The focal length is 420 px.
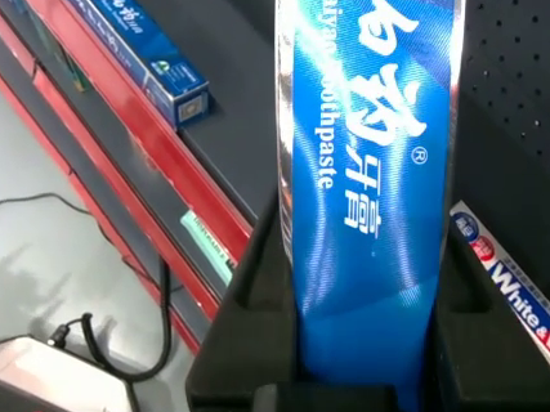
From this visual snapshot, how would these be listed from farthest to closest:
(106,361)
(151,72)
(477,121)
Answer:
1. (106,361)
2. (477,121)
3. (151,72)

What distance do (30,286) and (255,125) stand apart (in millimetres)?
1039

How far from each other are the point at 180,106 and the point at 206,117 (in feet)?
0.13

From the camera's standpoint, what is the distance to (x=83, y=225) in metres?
1.24

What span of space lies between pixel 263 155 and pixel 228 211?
62 mm

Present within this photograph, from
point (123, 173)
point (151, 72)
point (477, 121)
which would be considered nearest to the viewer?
point (151, 72)

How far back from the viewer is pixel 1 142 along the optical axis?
50.28 inches

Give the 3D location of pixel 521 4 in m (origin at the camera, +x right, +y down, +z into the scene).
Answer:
(0.235, -0.194, 0.390)

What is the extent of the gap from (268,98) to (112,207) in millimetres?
820

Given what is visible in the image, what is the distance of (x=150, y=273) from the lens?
3.603 feet

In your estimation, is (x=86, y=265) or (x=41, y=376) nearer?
(x=41, y=376)

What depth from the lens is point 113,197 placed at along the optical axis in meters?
1.14

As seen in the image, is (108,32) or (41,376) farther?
(41,376)

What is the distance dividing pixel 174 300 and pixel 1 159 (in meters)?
0.65

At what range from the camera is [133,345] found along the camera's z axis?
1148 mm

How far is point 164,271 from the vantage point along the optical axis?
1.09m

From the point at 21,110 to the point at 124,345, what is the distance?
2.252 feet

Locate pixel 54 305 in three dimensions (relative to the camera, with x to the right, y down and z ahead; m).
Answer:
(-0.571, 0.259, 1.172)

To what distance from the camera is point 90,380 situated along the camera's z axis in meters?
0.92

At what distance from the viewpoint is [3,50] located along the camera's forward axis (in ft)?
4.09

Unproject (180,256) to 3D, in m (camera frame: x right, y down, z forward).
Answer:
(-0.164, 0.088, 0.764)

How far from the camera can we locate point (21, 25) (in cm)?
89.9

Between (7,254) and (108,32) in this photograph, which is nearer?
(108,32)
